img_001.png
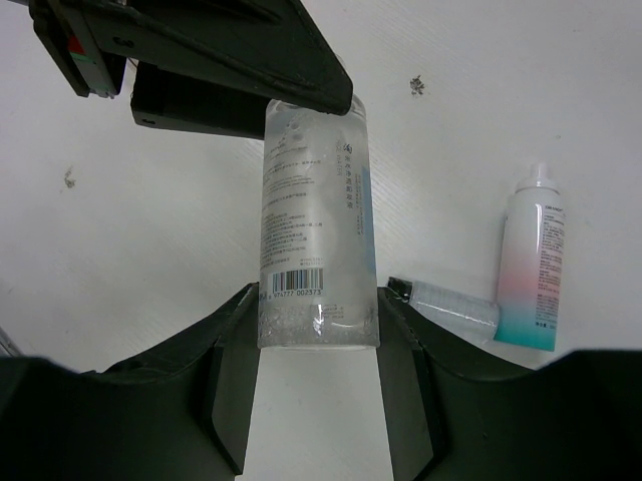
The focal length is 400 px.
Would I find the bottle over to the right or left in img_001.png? right
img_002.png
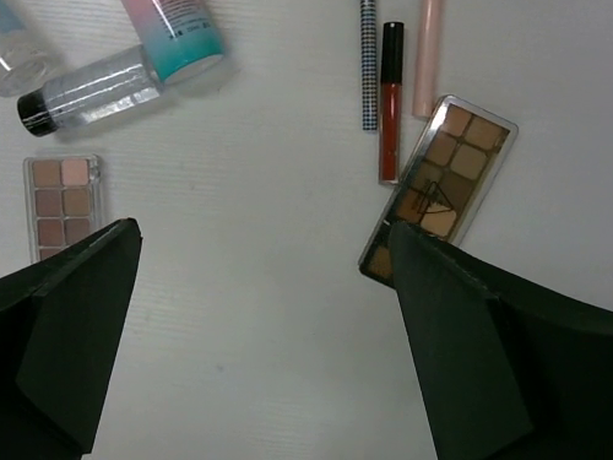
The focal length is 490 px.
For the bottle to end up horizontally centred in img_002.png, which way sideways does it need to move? right
